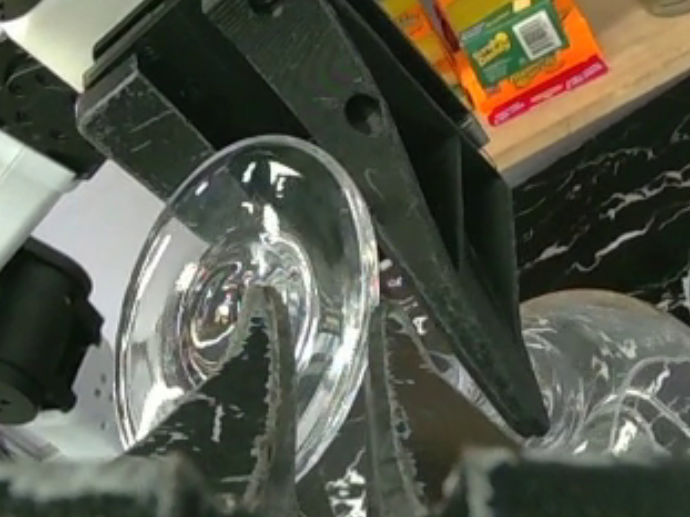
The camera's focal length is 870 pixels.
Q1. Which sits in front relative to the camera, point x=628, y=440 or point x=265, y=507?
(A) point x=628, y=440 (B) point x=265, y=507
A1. B

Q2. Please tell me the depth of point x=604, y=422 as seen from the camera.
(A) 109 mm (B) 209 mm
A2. B

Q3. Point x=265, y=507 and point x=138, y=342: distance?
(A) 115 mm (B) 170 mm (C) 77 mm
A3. A

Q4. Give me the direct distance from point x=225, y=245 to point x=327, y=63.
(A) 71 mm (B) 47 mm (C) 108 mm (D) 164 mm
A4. B

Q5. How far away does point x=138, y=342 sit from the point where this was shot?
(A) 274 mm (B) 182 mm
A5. B

